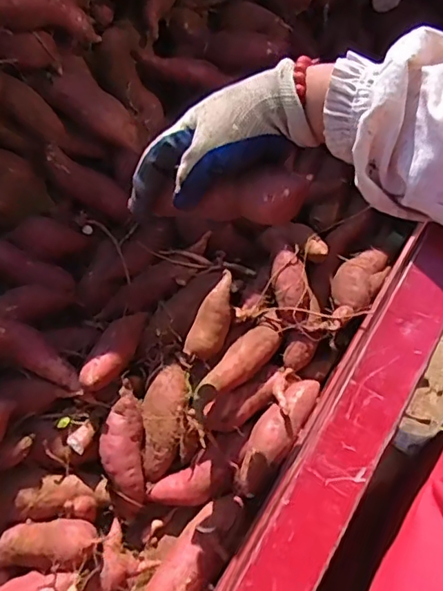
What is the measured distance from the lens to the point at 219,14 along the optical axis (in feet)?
2.556

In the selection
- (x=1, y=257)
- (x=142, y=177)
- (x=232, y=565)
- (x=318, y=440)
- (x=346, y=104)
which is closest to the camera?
(x=318, y=440)

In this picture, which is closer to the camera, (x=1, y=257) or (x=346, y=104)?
(x=346, y=104)

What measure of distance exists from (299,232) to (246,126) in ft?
1.005

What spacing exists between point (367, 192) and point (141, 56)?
507mm

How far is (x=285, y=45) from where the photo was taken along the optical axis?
735mm

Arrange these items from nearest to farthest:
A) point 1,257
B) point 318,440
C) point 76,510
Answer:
point 318,440
point 76,510
point 1,257

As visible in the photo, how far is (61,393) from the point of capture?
2.007ft

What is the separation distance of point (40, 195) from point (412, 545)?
605 millimetres

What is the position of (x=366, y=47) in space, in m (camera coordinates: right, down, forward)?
(0.221, -0.375, 0.798)

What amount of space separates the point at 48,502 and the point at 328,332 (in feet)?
1.156

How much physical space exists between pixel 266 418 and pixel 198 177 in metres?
0.305

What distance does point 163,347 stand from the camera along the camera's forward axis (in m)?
0.654

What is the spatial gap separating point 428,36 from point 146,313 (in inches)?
17.72

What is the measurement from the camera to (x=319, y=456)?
12.08 inches

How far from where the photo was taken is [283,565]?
0.955 feet

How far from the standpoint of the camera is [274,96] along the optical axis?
1.189 ft

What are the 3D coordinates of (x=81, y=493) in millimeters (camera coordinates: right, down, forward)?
(-148, 212, 608)

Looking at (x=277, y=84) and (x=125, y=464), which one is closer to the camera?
(x=277, y=84)

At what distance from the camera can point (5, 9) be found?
58.6 cm

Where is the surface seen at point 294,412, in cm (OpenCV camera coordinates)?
(8.0, 12.6, 59.6)

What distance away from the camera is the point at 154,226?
673mm
